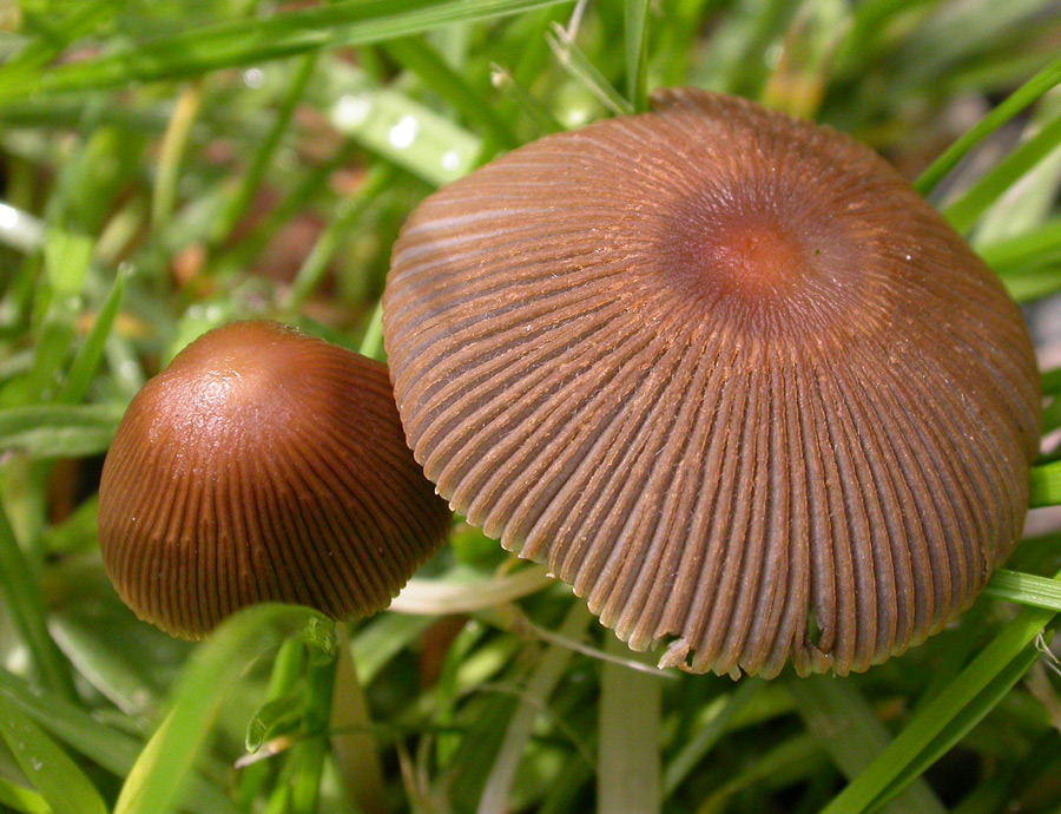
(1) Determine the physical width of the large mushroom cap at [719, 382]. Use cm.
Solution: 2.5 centimeters.
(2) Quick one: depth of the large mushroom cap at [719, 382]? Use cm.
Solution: 5.4 centimeters.
